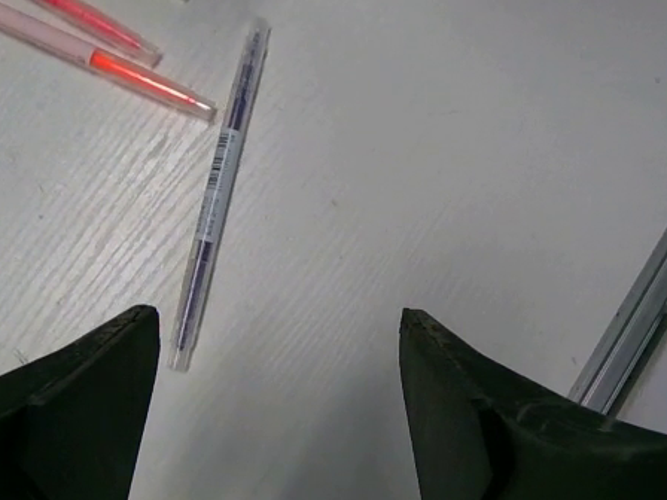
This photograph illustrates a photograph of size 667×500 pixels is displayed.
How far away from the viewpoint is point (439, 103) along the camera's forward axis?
268 mm

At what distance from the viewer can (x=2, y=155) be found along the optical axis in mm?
233

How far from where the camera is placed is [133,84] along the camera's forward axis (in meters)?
0.242

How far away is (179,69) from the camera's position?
9.81 inches

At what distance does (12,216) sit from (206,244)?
8.0 cm

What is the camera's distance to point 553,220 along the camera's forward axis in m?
0.272

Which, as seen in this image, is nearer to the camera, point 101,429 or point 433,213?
point 101,429

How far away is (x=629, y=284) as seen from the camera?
27.5 centimetres

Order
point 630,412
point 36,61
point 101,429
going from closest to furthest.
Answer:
point 101,429
point 36,61
point 630,412

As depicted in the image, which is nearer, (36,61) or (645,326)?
(36,61)

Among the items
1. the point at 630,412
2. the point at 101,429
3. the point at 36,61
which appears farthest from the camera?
the point at 630,412

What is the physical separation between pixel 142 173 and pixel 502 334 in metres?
0.171

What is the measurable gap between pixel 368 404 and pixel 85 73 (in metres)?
0.185

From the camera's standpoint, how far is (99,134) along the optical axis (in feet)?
0.790

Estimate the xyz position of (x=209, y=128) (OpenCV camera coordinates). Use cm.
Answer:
(-5.4, -5.2, 24.9)

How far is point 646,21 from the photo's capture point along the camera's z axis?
0.953ft

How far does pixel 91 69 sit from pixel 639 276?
0.261 m

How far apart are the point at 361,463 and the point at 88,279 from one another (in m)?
0.137

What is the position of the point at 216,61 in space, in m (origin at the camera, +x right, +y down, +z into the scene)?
(-0.051, -0.082, 0.252)

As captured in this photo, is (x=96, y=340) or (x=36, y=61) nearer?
(x=96, y=340)

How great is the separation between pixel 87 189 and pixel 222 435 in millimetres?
117

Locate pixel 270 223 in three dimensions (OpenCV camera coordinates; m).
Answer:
(-0.027, -0.011, 0.250)

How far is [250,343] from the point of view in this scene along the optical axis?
0.243 m
